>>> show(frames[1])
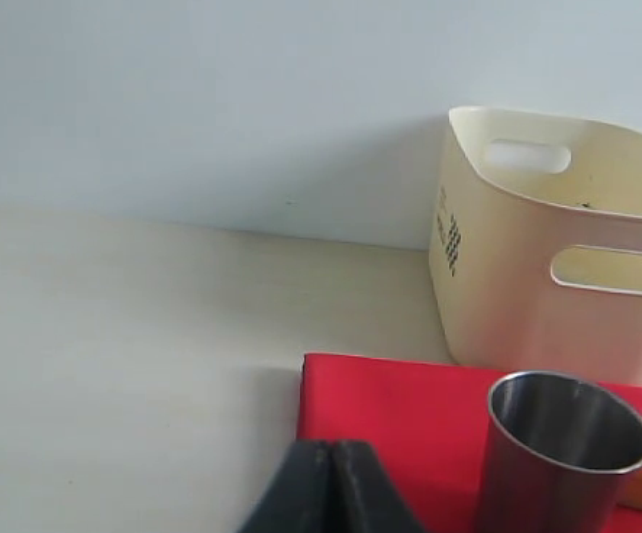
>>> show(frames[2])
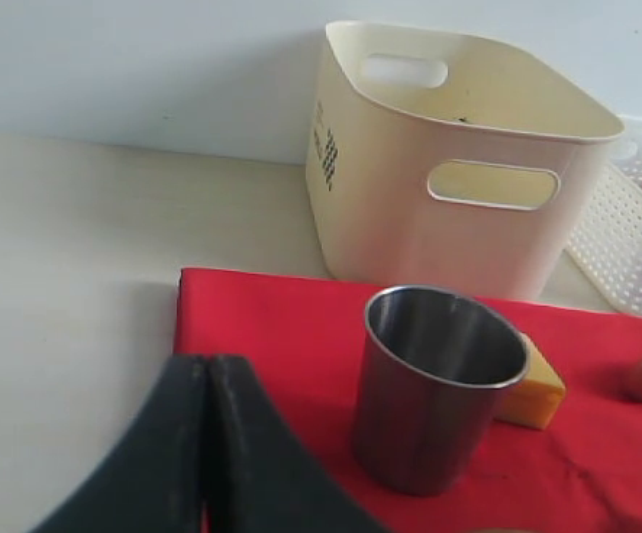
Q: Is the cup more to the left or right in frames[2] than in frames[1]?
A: left
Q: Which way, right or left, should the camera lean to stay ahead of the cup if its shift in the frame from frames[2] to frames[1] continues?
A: right
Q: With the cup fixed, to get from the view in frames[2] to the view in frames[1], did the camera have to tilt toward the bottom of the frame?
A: no
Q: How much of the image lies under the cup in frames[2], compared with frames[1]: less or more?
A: more
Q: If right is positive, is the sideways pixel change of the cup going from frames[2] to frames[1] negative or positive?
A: positive
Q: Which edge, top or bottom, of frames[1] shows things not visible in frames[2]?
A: top
